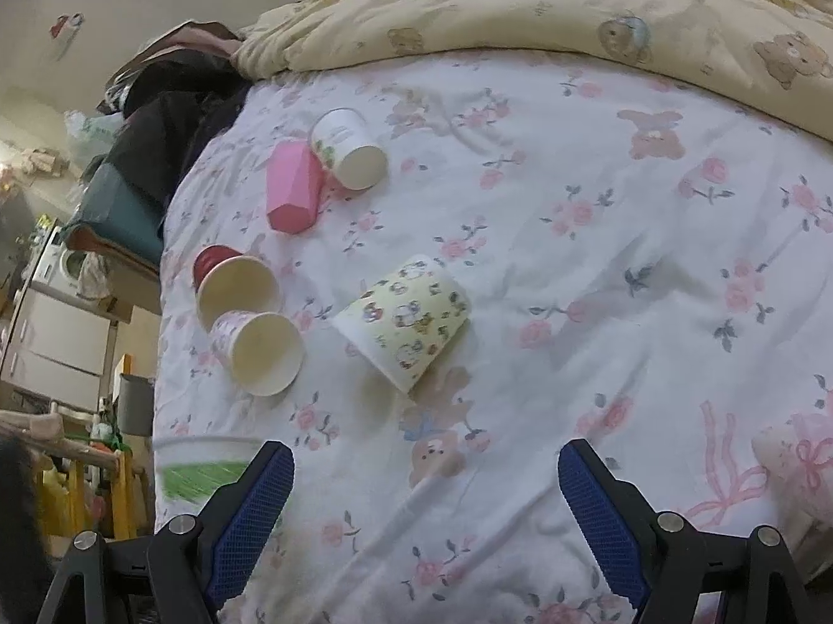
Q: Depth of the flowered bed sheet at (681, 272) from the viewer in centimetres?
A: 18.8 cm
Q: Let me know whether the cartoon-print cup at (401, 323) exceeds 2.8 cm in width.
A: Yes
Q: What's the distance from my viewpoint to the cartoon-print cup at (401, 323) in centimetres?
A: 21.6 cm
